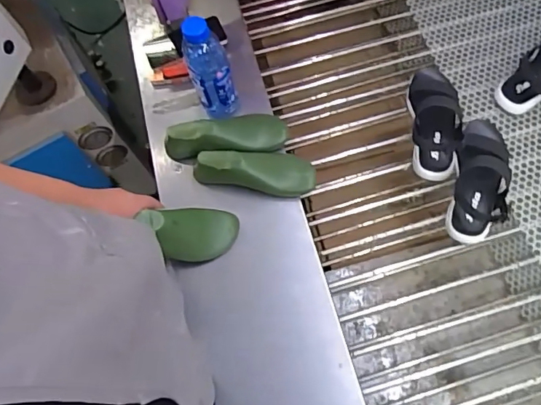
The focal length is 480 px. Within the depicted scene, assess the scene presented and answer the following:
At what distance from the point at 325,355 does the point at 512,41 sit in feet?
2.39

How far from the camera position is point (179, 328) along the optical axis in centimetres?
51.0

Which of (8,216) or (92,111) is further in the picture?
(92,111)

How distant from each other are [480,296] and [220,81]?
2.165 feet

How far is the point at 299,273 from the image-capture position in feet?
2.58

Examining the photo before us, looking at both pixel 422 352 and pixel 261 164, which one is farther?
pixel 422 352

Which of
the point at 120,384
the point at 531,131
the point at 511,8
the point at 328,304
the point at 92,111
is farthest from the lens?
the point at 92,111

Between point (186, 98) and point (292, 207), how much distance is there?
30.9 cm

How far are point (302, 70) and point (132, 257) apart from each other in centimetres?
81.3

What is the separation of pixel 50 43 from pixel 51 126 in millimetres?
219

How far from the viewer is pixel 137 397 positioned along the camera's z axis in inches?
14.77

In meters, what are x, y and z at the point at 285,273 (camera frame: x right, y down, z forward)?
(0.025, 0.116, 0.790)

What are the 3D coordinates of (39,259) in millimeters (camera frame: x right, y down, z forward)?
(-176, 43, 386)

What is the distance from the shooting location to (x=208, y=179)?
2.797 feet

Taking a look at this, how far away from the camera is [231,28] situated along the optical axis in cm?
99.9

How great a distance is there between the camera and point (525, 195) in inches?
32.27

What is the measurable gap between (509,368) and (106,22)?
189.7 cm

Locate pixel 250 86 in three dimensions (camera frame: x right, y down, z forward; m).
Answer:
(-0.039, -0.237, 0.971)

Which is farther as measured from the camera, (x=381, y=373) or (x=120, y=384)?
(x=381, y=373)

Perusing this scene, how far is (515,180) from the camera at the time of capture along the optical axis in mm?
827

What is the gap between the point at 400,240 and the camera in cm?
98.8

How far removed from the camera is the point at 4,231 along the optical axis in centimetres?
39.5

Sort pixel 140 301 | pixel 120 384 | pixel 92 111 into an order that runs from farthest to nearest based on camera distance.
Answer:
pixel 92 111 > pixel 140 301 > pixel 120 384
